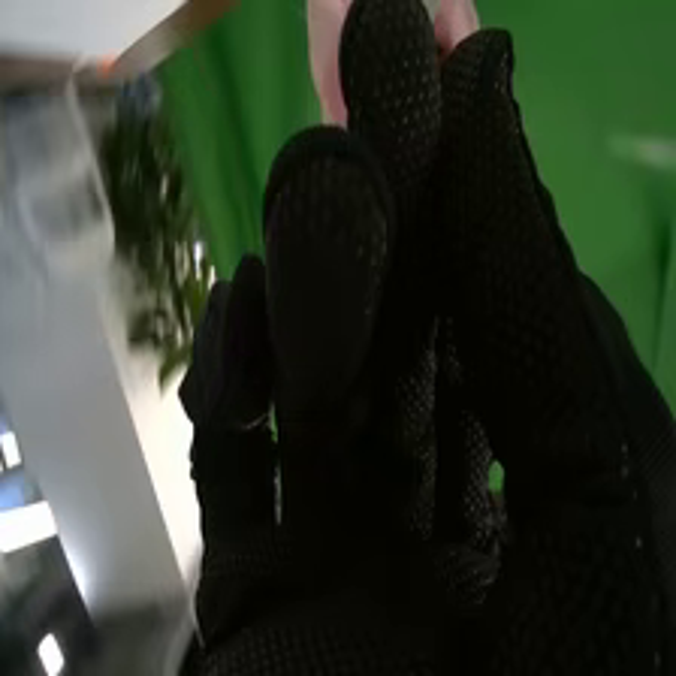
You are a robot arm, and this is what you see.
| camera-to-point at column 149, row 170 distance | 264 cm |
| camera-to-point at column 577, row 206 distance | 106 cm |
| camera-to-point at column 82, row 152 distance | 237 cm |
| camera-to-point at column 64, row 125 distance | 232 cm |
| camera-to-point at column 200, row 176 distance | 129 cm |
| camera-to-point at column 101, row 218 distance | 245 cm |
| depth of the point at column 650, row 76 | 95 cm |
